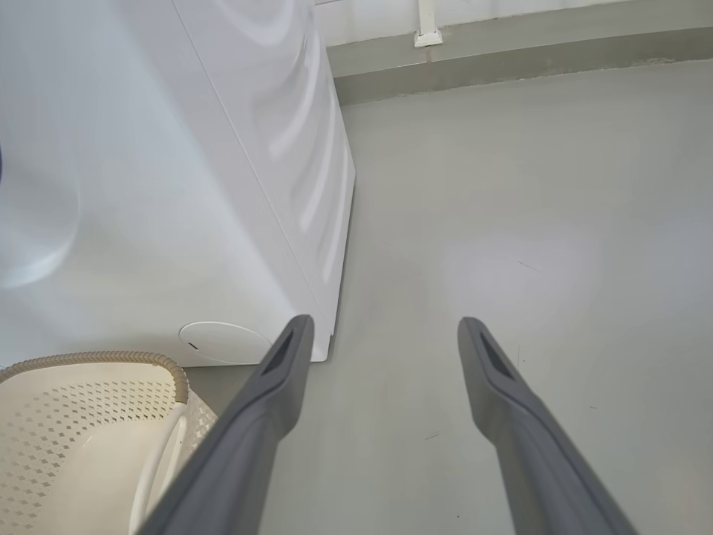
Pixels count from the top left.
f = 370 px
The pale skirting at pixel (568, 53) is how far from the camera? 765 millimetres
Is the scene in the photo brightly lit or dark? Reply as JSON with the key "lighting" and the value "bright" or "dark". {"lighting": "bright"}
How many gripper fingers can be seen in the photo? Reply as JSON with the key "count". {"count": 2}
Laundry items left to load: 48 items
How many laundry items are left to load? There are 48 laundry items left to load.
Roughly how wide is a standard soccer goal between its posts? About 7.3 metres
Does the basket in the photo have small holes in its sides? Yes, the basket has small holes in its sides.
